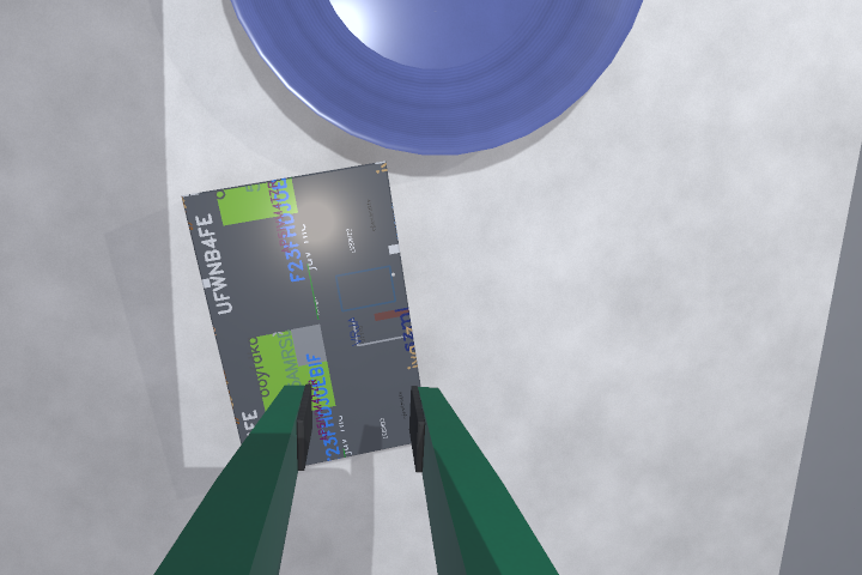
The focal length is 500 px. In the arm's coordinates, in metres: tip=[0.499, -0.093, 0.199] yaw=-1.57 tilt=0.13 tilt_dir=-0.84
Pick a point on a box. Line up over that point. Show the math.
Box: pixel (310, 303)
Going straight down, the gripper lands at: (342, 322)
Gap right in the picture ≈ -0.016 m
Gap up in the picture ≈ 0.009 m
Picture right, in the arm's axes = (cos(yaw), sin(yaw)) = (cos(-1.57), sin(-1.57)) = (0.001, -1.000)
Picture up, in the arm's axes = (-sin(yaw), cos(yaw)) = (1.000, 0.001)
Move = gap right × picture right + gap up × picture up = -0.016 × (0.001, -1.000) + 0.009 × (1.000, 0.001) = (0.009, 0.016) m
Target = tip + move = (0.499, -0.093) + (0.009, 0.016) = (0.508, -0.077) m
Distance to move = √(0.009² + 0.016²) = 0.018 m
Lined up to begin with (within 0.02 m)? 0.018 < 0.02, so yes
